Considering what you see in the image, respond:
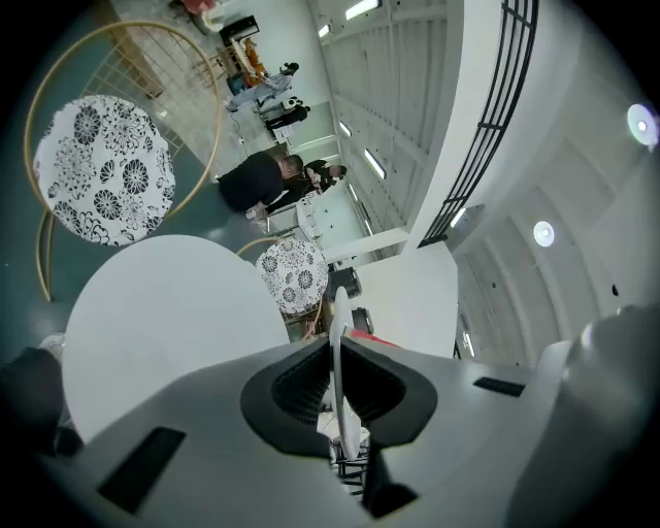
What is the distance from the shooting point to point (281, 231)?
2.101 metres

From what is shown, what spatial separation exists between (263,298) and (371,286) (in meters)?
3.192

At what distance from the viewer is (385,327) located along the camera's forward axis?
2952 millimetres

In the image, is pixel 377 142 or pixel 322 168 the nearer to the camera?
pixel 322 168

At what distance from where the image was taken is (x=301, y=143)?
4.416 m

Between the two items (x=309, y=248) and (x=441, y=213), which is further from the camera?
(x=441, y=213)

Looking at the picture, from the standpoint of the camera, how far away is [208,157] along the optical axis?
4.373ft

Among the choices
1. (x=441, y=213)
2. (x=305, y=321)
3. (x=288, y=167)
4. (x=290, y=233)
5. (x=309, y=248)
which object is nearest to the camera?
(x=309, y=248)

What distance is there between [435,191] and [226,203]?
2.602 m

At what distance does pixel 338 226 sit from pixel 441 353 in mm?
4777

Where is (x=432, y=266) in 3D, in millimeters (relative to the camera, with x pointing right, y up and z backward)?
(2414, -102, -3321)

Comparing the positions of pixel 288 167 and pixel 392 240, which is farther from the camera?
pixel 392 240

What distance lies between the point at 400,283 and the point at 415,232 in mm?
1155

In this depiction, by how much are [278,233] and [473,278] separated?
6124 mm

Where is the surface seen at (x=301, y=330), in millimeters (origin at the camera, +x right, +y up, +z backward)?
(-281, -656, -1408)

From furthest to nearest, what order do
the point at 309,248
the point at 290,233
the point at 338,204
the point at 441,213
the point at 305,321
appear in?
the point at 338,204 > the point at 441,213 > the point at 290,233 > the point at 305,321 > the point at 309,248

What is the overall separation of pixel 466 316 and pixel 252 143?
334.61 inches

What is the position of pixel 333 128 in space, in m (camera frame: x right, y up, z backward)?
(0.086, 4.403, -4.180)

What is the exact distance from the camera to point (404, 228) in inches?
114.51

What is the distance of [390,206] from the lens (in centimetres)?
365.6

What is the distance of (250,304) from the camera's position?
0.351 m

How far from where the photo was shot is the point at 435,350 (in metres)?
2.595

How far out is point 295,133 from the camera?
4112mm
